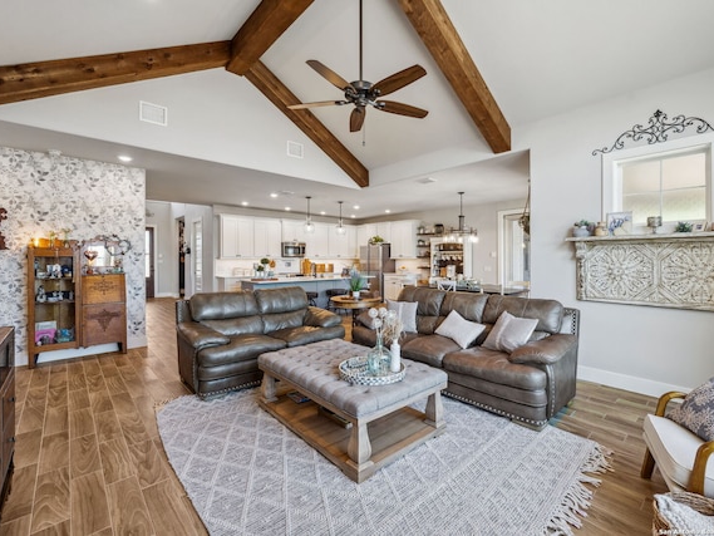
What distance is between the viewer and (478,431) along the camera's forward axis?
272 cm

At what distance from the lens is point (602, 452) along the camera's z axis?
2.44 metres

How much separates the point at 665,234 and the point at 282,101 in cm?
485

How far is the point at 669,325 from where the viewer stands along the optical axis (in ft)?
10.9

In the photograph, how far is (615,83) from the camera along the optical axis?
3.43 metres

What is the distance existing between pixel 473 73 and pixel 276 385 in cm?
379

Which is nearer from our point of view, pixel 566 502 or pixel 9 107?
pixel 566 502

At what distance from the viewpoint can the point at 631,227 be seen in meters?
3.52

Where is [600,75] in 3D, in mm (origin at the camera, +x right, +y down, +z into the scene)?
(2421, -1907, 3408)

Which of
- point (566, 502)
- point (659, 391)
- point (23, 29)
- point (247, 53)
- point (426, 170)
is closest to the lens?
point (566, 502)

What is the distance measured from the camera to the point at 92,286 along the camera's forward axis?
4.78 metres

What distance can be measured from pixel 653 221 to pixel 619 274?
0.60 m

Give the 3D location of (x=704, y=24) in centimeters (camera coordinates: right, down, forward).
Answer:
(281, -197, 275)

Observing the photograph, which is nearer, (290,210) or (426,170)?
(426,170)

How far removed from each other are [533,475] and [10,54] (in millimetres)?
5151

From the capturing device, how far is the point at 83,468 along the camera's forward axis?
7.64ft

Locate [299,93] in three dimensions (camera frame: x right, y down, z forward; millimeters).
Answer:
(-824, -2511, 5045)

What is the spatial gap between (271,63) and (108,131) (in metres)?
2.15

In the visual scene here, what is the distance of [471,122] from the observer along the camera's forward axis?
14.5 feet

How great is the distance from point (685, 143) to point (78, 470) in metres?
5.56

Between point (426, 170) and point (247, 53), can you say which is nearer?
point (247, 53)

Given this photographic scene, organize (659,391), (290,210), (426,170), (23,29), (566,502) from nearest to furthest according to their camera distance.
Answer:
(566,502) < (23,29) < (659,391) < (426,170) < (290,210)

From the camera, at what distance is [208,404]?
10.7 feet
